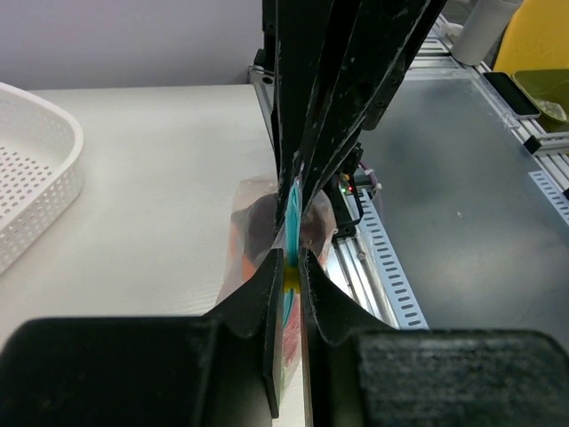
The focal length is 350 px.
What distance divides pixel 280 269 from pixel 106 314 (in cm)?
35.6

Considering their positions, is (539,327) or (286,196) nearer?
(286,196)

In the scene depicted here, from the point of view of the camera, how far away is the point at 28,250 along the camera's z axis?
16.51 inches

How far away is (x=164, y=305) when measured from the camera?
412 millimetres

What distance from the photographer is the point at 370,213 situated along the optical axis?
1.774 ft

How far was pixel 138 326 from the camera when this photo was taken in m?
0.035

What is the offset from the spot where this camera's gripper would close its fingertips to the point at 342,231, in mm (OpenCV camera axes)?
(77, 6, 355)

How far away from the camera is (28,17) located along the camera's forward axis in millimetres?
520

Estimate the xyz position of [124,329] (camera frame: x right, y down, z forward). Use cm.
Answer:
(-1.6, 1.1, 3.4)

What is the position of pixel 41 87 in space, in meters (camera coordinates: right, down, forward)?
(-0.436, -0.222, 0.604)

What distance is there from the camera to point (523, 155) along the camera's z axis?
2.256 feet

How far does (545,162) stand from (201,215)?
67.4 centimetres

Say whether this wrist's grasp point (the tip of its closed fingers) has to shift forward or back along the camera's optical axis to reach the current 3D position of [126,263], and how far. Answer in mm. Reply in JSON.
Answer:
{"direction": "forward", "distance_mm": 283}

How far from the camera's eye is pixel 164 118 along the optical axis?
1.904 feet

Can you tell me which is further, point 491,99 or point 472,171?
point 491,99

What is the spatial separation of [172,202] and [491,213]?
1.700 feet

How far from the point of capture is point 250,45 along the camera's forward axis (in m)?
0.655

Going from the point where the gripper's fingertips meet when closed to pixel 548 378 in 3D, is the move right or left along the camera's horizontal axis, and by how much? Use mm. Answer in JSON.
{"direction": "right", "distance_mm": 22}

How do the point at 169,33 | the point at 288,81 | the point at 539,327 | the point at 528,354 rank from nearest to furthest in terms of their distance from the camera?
the point at 528,354 → the point at 288,81 → the point at 539,327 → the point at 169,33

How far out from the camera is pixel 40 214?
401 millimetres

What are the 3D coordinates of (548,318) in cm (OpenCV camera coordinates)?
(36.9, 14.9, 48.9)

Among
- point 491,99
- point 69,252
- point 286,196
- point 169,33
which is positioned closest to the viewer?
point 286,196

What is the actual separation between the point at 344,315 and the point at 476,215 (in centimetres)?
58.1

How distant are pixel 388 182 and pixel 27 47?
0.626 m

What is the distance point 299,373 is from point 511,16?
0.887 metres

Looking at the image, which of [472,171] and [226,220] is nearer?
[226,220]

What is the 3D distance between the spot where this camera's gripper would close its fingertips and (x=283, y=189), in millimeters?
34
